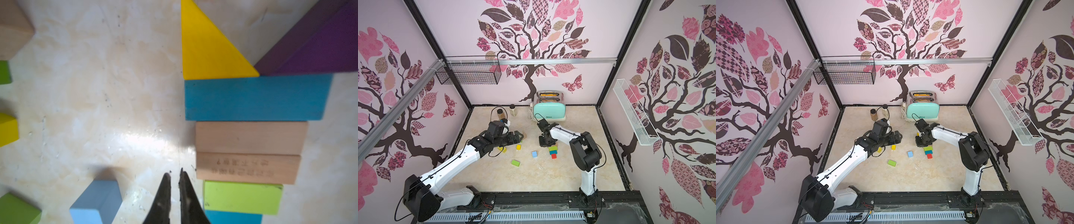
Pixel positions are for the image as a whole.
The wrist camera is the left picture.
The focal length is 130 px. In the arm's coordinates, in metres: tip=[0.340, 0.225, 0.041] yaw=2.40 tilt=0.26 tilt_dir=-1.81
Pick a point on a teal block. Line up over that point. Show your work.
Teal block: at (233, 217)
Spot straight below the gripper: (179, 158)
Offset right in the image ≈ 0.050 m
Offset up in the image ≈ -0.044 m
Image right, in the arm's axes = (cos(yaw), sin(yaw)) = (cos(2.40), sin(2.40)) = (-0.737, 0.675)
Image up, in the arm's axes = (-sin(yaw), cos(yaw)) = (-0.675, -0.737)
Move = offset right * image right + offset up * image up = 0.050 * (-0.737, 0.675) + (-0.044) * (-0.675, -0.737) = (-0.007, 0.066) m
New position = tip + move = (0.340, 0.225) + (-0.007, 0.066) = (0.333, 0.291) m
Distance to move = sqrt((-0.007)^2 + 0.066^2) = 0.066 m
Lined up already (within 0.02 m)? 0.066 >= 0.02, so no
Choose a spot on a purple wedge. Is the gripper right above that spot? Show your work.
Purple wedge: at (319, 48)
Spot straight below the gripper: (179, 158)
Offset right in the image ≈ 0.071 m
Offset up in the image ≈ 0.084 m
Image right, in the arm's axes = (cos(yaw), sin(yaw)) = (cos(2.40), sin(2.40)) = (-0.737, 0.675)
Image up, in the arm's axes = (-sin(yaw), cos(yaw)) = (-0.675, -0.737)
Move = offset right * image right + offset up * image up = 0.071 * (-0.737, 0.675) + 0.084 * (-0.675, -0.737) = (-0.109, -0.014) m
New position = tip + move = (0.340, 0.225) + (-0.109, -0.014) = (0.231, 0.211) m
Distance to move = sqrt((-0.109)^2 + (-0.014)^2) = 0.110 m
Lined up (within 0.02 m)? 0.110 >= 0.02, so no
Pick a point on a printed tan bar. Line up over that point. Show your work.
Printed tan bar: at (246, 168)
Spot straight below the gripper: (179, 158)
Offset right in the image ≈ 0.054 m
Offset up in the image ≈ 0.006 m (as if seen from straight overhead; perspective puts the point's pixel below the landing spot)
Image right, in the arm's axes = (cos(yaw), sin(yaw)) = (cos(2.40), sin(2.40)) = (-0.737, 0.675)
Image up, in the arm's axes = (-sin(yaw), cos(yaw)) = (-0.675, -0.737)
Move = offset right * image right + offset up * image up = 0.054 * (-0.737, 0.675) + 0.006 * (-0.675, -0.737) = (-0.044, 0.032) m
New position = tip + move = (0.340, 0.225) + (-0.044, 0.032) = (0.296, 0.257) m
Distance to move = sqrt((-0.044)^2 + 0.032^2) = 0.054 m
Lined up already (within 0.02 m)? 0.054 >= 0.02, so no
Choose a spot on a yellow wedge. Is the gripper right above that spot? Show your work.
Yellow wedge: at (209, 52)
Spot straight below the gripper: (179, 158)
Offset right in the image ≈ 0.019 m
Offset up in the image ≈ 0.083 m
Image right, in the arm's axes = (cos(yaw), sin(yaw)) = (cos(2.40), sin(2.40)) = (-0.737, 0.675)
Image up, in the arm's axes = (-sin(yaw), cos(yaw)) = (-0.675, -0.737)
Move = offset right * image right + offset up * image up = 0.019 * (-0.737, 0.675) + 0.083 * (-0.675, -0.737) = (-0.070, -0.048) m
New position = tip + move = (0.340, 0.225) + (-0.070, -0.048) = (0.270, 0.177) m
Distance to move = sqrt((-0.070)^2 + (-0.048)^2) = 0.085 m
Lined up (within 0.02 m)? 0.085 >= 0.02, so no
